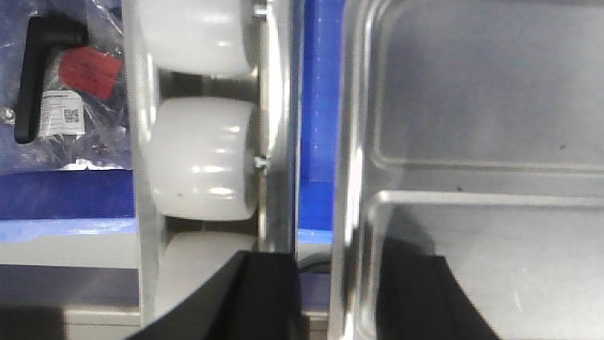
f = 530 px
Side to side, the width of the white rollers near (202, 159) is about 2.6 cm.
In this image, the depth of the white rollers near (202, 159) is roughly 12.3 cm.
